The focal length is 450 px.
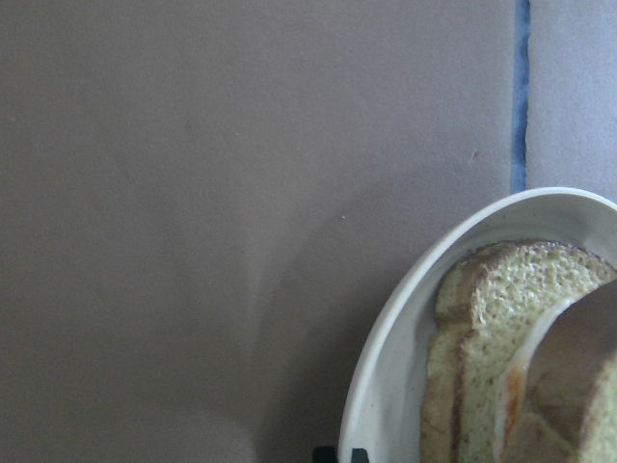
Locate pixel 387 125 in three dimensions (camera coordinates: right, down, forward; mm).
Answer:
(34, -47, 193)

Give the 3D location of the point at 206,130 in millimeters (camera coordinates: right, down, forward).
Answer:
(-37, -38, 164)

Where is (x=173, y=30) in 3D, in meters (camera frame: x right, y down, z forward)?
(-0.048, -0.073, 0.159)

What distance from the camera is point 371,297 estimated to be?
18.8 cm

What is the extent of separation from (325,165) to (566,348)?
10.6cm

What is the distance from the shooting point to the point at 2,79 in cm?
14.0

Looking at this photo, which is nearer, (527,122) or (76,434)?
(76,434)

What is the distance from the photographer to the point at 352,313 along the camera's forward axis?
185 mm

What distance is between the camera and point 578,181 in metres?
0.239

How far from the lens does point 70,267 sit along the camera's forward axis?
0.481ft

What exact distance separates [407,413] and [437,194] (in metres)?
0.094

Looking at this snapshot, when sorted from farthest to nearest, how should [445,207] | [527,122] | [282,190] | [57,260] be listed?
[527,122] > [445,207] > [282,190] > [57,260]

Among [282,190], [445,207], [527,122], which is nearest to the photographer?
[282,190]

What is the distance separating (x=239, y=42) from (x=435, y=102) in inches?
3.58

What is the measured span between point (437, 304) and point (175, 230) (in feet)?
0.342

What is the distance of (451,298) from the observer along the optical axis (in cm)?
17.2

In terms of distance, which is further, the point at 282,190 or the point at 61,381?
the point at 282,190

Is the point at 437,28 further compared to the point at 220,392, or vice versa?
the point at 437,28

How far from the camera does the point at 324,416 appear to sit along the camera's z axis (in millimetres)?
179

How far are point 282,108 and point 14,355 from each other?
12.5cm

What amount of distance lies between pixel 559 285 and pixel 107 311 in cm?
16.6

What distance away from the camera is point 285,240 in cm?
17.5

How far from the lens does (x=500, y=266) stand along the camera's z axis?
16.9cm
